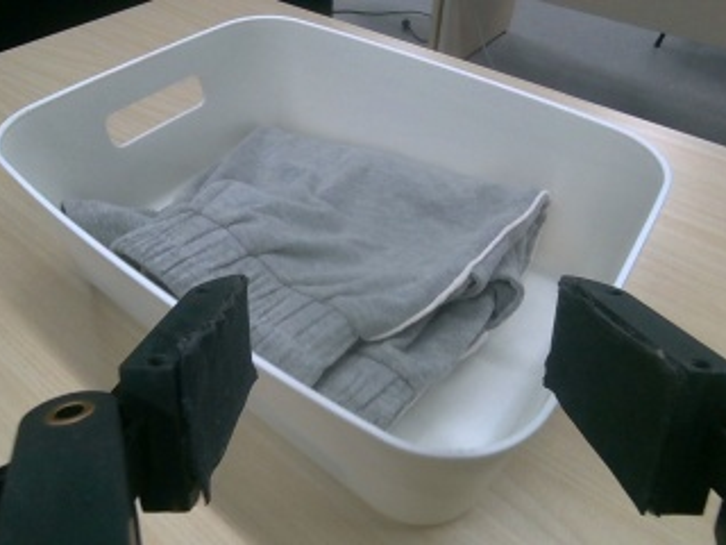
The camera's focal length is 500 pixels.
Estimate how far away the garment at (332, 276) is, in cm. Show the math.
True span ≈ 23.5 cm
Endpoints: (65, 209), (503, 319)
Span in the image = √((503 - 65)² + (319 - 209)²) = 452 px
Depth = focal length · true span / span in the image = 500 · 23.5 / 452 = 26.0 cm
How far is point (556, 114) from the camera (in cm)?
25.5
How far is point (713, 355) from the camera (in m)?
0.069
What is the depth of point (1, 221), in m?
0.328
